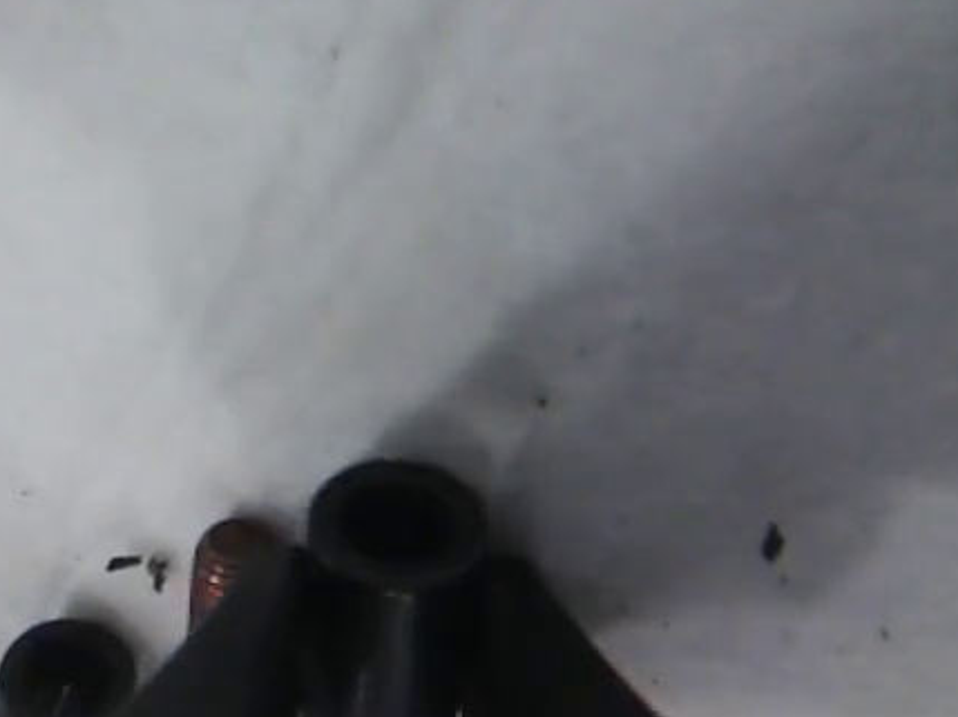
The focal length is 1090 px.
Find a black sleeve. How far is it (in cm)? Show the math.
Pixel: (387, 631)
Endpoints: (307, 616), (459, 638)
Size in the image = sqrt((459 - 307)^2 + (638 - 616)^2) = 154 px
Actual size ≈ 1.5 cm
Distance = focal length * actual size / size in the image = 1090 * 1.5 / 154 = 10.6 cm
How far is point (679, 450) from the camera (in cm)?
10.0
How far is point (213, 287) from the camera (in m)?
0.109
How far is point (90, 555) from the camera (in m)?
0.141
